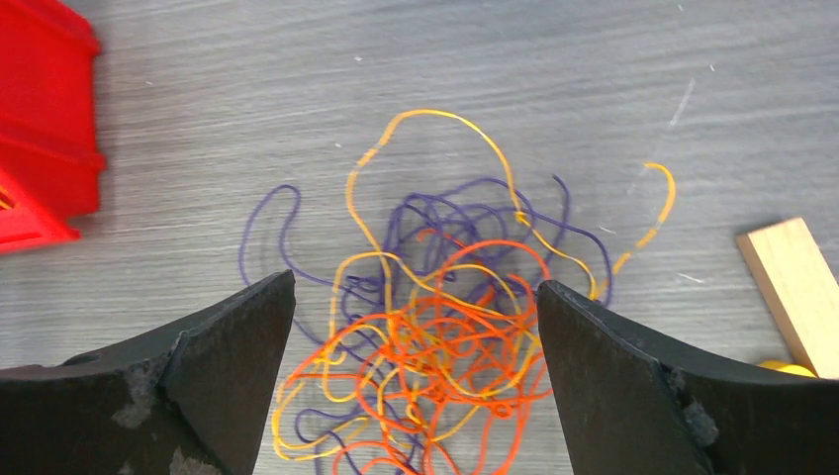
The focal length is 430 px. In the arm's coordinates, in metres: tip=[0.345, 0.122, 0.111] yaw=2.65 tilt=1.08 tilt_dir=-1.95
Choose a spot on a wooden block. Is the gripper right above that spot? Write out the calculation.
Wooden block: at (785, 259)
Going straight down, the gripper lands at: (450, 299)
Offset right in the picture ≈ 0.161 m
Offset up in the picture ≈ 0.017 m
Picture right, in the arm's axes = (cos(yaw), sin(yaw)) = (cos(2.65), sin(2.65)) = (-0.882, 0.472)
Picture up, in the arm's axes = (-sin(yaw), cos(yaw)) = (-0.472, -0.882)
Move = offset right × picture right + offset up × picture up = 0.161 × (-0.882, 0.472) + 0.017 × (-0.472, -0.882) = (-0.150, 0.061) m
Target = tip + move = (0.345, 0.122) + (-0.150, 0.061) = (0.195, 0.183) m
Distance to move = √((-0.150)² + 0.061²) = 0.162 m
Lined up (within 0.02 m)? 0.162 ≥ 0.02, so no
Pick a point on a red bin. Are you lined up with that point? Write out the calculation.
Red bin: at (50, 158)
Going straight down, the gripper lands at: (450, 299)
Offset right in the picture ≈ -0.239 m
Offset up in the picture ≈ 0.084 m
Picture right, in the arm's axes = (cos(yaw), sin(yaw)) = (cos(2.65), sin(2.65)) = (-0.882, 0.472)
Picture up, in the arm's axes = (-sin(yaw), cos(yaw)) = (-0.472, -0.882)
Move = offset right × picture right + offset up × picture up = -0.239 × (-0.882, 0.472) + 0.084 × (-0.472, -0.882) = (0.171, -0.187) m
Target = tip + move = (0.345, 0.122) + (0.171, -0.187) = (0.516, -0.065) m
Distance to move = √(0.171² + (-0.187)²) = 0.253 m
Lined up (within 0.02 m)? 0.253 ≥ 0.02, so no
